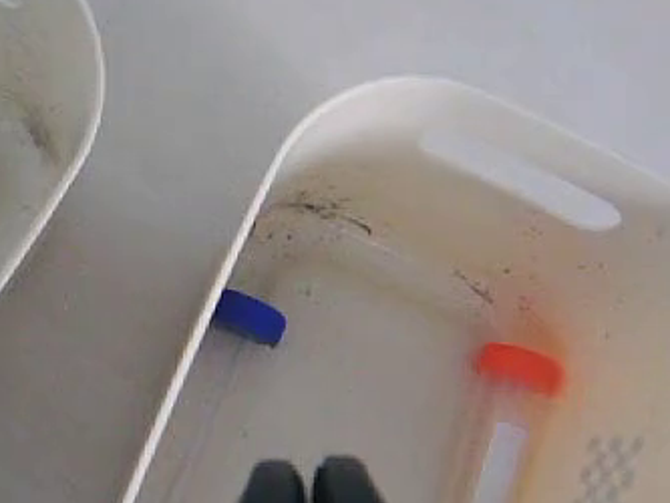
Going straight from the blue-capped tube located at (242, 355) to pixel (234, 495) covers 5.8 centimetres.
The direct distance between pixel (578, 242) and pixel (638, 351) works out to 4.7 centimetres.
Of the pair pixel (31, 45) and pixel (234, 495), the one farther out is pixel (234, 495).
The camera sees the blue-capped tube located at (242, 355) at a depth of 41.5 centimetres.
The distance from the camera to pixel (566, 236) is 37.9 centimetres.
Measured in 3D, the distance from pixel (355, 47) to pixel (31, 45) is 16.1 centimetres.
